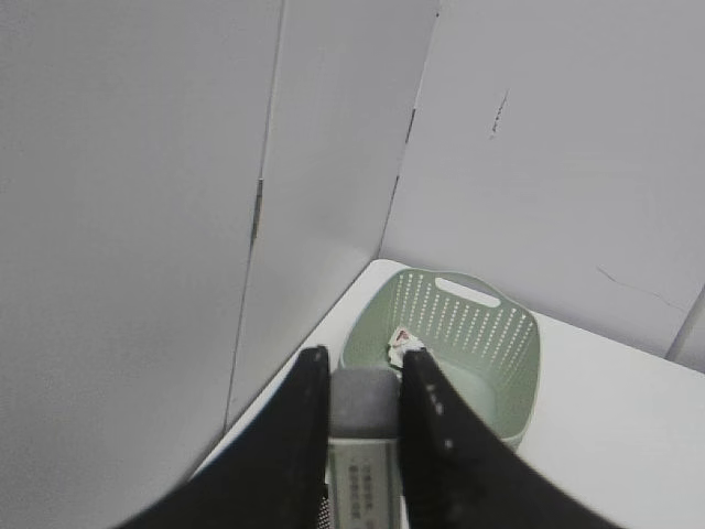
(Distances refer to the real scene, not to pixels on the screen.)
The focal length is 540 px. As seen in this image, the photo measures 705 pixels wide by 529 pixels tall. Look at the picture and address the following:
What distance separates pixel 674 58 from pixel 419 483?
637mm

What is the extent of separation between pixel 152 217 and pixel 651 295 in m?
0.638

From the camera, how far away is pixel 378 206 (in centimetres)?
68.2

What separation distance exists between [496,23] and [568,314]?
15.05 inches

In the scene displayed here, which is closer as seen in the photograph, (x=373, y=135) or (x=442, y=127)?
(x=373, y=135)

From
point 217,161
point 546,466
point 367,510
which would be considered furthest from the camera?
point 546,466

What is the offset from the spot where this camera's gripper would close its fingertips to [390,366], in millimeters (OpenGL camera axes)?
(36, -87, -429)

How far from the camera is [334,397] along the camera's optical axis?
0.348 ft

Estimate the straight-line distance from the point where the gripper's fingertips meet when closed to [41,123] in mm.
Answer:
147

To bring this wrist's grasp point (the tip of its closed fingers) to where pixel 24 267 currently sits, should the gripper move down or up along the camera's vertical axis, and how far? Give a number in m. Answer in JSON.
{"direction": "up", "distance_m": 0.027}

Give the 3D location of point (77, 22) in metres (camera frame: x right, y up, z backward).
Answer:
(-0.093, 0.075, -0.184)

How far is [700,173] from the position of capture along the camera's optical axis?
2.019 ft

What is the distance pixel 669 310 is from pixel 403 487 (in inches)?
27.27

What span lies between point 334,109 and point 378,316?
20.3 cm

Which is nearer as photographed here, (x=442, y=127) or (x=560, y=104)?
(x=560, y=104)

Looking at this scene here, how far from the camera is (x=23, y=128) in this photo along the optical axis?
17.8cm

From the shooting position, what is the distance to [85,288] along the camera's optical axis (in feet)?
0.760

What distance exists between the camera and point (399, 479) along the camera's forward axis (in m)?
0.106

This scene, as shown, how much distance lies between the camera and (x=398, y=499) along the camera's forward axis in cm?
10.5

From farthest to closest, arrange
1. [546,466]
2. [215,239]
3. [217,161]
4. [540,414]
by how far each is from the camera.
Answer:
[540,414], [546,466], [215,239], [217,161]

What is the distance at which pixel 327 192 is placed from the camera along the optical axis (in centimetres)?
48.5

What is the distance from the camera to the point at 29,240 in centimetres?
19.6

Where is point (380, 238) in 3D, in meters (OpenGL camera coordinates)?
(0.040, 0.010, -0.763)

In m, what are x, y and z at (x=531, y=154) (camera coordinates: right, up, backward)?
(0.219, 0.111, -0.665)

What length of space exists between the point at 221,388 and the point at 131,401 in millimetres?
116

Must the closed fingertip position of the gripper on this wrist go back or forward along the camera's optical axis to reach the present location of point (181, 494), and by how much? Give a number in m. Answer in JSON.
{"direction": "back", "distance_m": 0.052}

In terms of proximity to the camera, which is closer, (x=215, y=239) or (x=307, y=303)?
(x=215, y=239)
